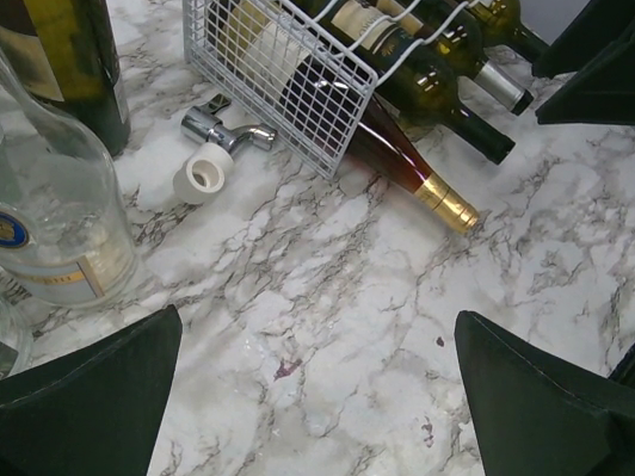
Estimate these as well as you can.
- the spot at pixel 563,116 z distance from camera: 0.357 metres
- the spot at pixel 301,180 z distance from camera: 0.475 metres
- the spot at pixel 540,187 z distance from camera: 0.545 metres
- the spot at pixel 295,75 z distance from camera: 0.438 metres
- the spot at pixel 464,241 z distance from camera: 0.487 metres
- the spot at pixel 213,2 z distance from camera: 0.441 metres
